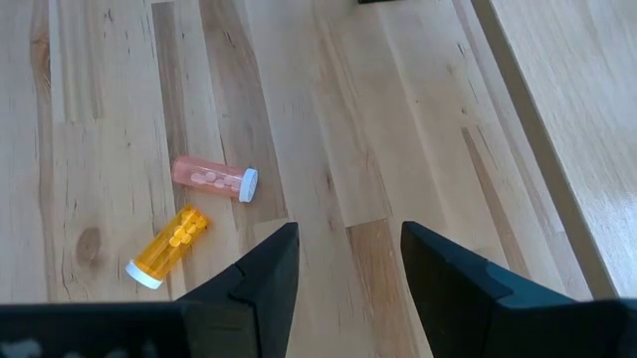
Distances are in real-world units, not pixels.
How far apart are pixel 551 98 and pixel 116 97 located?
31.4 centimetres

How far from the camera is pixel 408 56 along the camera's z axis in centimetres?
32.3

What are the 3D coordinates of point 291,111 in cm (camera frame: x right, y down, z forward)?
(-3.1, -6.1, 29.2)

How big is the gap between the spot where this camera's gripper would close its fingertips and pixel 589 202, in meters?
0.110

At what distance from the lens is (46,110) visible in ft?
0.869

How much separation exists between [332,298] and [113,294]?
16.3 cm

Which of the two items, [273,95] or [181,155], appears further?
[273,95]

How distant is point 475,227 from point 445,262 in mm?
234

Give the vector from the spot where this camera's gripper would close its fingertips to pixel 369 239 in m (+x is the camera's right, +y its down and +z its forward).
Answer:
(0.026, 0.031, 0.161)

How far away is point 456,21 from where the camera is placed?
34.3 centimetres

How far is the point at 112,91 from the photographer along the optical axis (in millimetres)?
277

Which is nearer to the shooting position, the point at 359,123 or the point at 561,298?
the point at 561,298

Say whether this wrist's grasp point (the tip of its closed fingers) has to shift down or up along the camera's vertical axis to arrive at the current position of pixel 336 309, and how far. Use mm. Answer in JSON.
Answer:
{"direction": "down", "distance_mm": 83}

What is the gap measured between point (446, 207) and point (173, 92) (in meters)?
0.261

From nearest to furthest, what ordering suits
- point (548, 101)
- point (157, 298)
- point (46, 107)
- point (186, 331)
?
point (186, 331) → point (548, 101) → point (157, 298) → point (46, 107)

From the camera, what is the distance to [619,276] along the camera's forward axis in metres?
0.133

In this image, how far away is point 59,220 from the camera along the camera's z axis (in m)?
0.244

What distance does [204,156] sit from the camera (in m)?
0.271

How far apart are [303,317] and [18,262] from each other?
0.212m

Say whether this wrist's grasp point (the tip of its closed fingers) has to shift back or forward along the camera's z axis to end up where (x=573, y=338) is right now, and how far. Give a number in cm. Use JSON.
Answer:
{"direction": "back", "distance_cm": 6.7}

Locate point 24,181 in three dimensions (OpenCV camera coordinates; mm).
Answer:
(-234, 1, 248)

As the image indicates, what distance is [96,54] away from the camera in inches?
11.17

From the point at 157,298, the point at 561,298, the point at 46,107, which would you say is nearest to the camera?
the point at 561,298

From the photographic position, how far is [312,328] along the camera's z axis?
24.6 centimetres

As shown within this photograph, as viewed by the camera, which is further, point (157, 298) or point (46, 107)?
point (46, 107)

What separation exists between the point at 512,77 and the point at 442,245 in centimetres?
11.8

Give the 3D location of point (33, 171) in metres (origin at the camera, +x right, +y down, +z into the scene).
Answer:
(-0.230, -0.007, 0.251)
